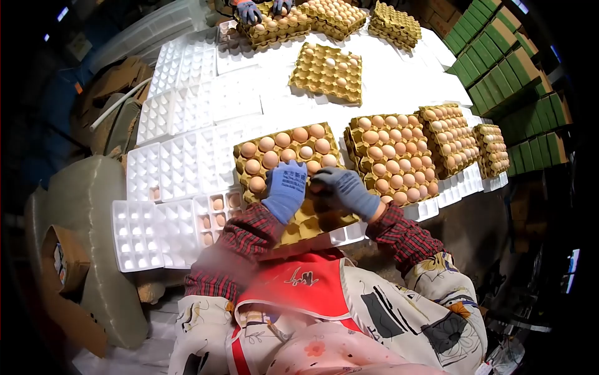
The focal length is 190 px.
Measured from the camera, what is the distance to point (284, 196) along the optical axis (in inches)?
14.62

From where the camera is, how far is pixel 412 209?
2.177 ft

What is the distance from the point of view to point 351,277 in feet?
0.928

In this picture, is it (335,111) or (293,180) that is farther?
(335,111)

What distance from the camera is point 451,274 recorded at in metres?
0.215

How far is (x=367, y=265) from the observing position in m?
1.416

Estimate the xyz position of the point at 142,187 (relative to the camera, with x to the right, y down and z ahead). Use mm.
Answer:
(-619, 1, 590)

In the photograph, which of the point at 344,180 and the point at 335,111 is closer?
the point at 344,180

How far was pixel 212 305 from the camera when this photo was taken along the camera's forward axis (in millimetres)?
241

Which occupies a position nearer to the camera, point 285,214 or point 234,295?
point 234,295

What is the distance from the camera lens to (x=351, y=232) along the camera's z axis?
0.661 metres

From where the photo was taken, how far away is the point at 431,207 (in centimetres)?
62.7

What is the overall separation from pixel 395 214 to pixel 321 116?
18.28 inches

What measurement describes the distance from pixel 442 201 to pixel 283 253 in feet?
2.231

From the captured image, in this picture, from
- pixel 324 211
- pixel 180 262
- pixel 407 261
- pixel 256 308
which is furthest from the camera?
pixel 180 262

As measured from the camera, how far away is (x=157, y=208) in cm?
57.2

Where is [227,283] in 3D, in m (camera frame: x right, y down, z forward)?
(-0.122, 0.171, 0.298)

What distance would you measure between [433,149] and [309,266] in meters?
0.627

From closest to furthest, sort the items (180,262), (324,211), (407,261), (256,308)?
(256,308)
(407,261)
(324,211)
(180,262)

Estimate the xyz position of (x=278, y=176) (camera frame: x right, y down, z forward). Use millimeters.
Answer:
(-35, -23, 385)

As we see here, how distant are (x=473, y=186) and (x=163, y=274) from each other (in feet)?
5.181

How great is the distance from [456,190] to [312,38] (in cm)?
99.2

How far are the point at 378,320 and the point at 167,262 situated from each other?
0.692 meters
